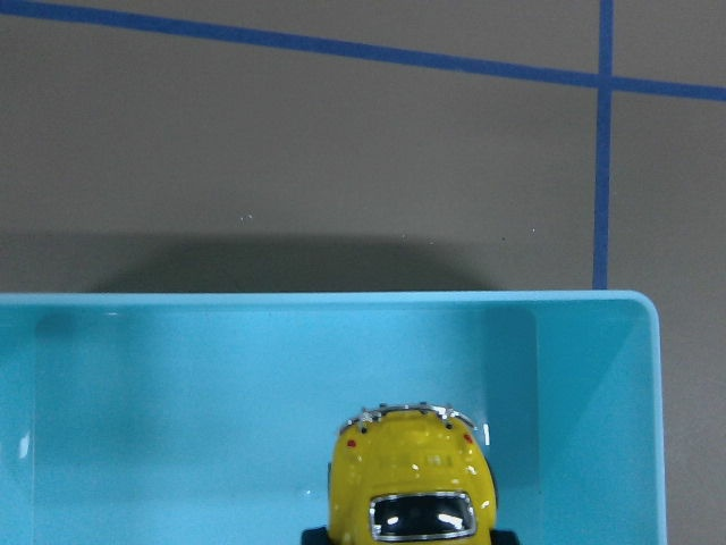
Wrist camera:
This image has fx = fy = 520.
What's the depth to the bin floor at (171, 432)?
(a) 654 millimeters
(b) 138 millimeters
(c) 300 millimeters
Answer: c
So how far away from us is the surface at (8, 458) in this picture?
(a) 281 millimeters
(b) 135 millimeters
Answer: a
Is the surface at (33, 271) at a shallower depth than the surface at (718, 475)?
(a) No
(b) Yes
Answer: b
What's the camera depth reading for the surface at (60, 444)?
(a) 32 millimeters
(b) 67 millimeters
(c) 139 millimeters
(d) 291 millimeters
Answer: d
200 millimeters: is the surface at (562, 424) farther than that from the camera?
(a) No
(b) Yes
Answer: b
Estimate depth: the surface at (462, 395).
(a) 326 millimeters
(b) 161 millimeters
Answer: a
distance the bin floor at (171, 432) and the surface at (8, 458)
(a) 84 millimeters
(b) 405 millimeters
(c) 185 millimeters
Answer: a
